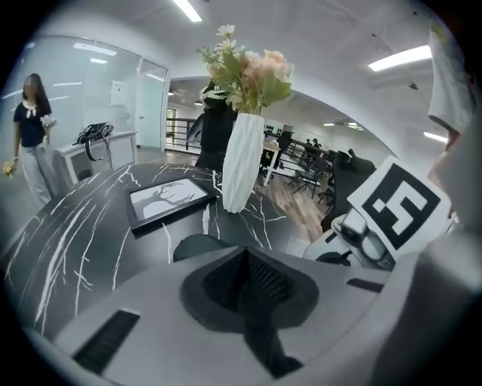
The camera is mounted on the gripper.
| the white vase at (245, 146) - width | 7 cm. |
